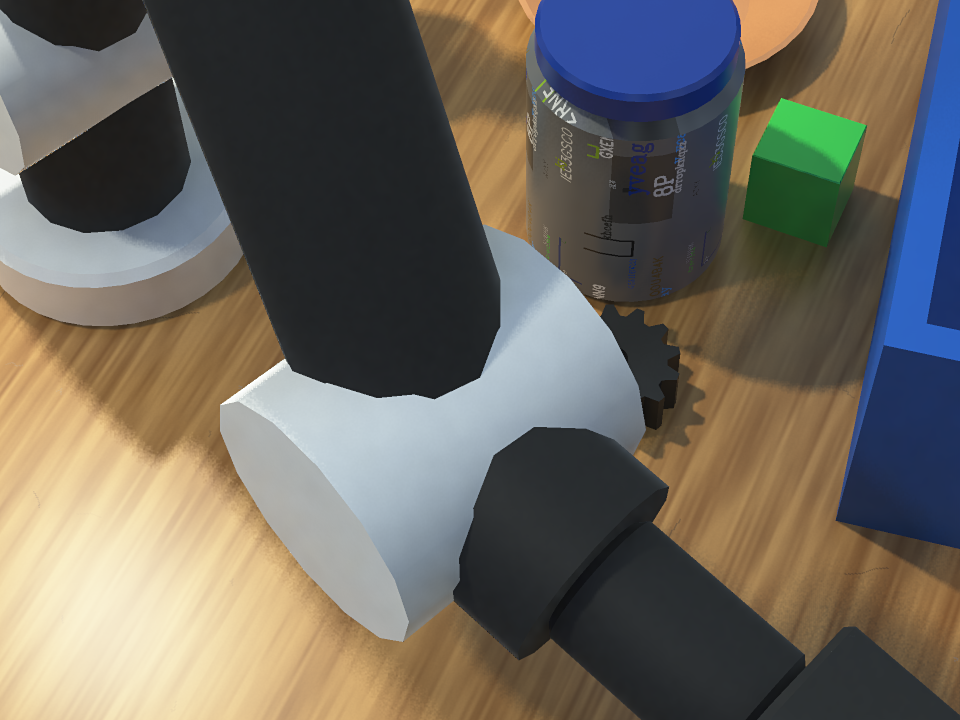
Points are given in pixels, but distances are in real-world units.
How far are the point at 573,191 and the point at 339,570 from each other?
0.216m

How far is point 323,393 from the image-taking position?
21.92 inches

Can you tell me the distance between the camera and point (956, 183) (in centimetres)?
82.4

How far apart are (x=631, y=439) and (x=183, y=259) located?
254mm

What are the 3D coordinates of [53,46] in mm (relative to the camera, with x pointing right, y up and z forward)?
(-154, 113, 672)

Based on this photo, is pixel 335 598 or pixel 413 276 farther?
pixel 335 598

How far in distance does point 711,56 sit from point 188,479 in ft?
0.870

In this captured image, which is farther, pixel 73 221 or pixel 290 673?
pixel 73 221

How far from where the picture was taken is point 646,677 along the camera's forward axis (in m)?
0.556

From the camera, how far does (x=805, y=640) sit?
70.3cm

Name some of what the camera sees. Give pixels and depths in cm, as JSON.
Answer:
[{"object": "jar", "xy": [631, 140], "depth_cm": 70.3}]

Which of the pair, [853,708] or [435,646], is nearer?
[853,708]

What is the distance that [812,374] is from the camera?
2.531 ft

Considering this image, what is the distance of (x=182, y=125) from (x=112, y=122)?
5.4cm

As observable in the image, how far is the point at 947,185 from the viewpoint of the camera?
672 mm

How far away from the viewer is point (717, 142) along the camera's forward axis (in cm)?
72.4

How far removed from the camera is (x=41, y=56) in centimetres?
67.0

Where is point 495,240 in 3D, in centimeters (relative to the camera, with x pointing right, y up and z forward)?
(0.5, 3.8, 59.4)
